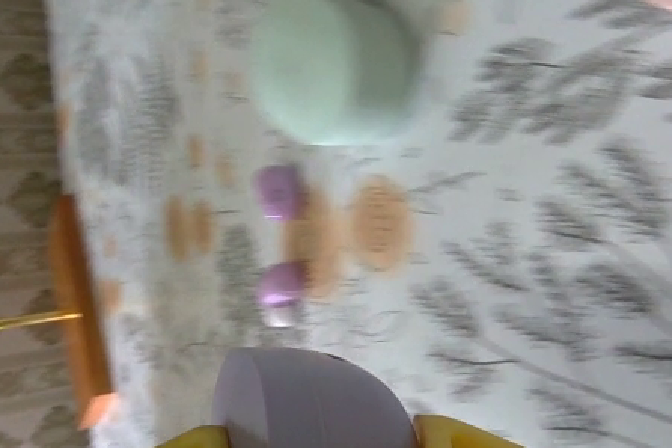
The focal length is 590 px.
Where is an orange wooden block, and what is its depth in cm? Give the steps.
Position in the image: (67, 254)
Edges: (58, 200), (100, 420)
Apparent span = sqrt((100 - 58)^2 + (420 - 200)^2) = 224 px
Physical span: about 22.2 cm
Depth = focal length * physical span / apparent span = 590 * 22.2 / 224 = 58.5 cm
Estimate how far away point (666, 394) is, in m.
0.112
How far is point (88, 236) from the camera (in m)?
0.564
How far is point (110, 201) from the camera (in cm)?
47.4
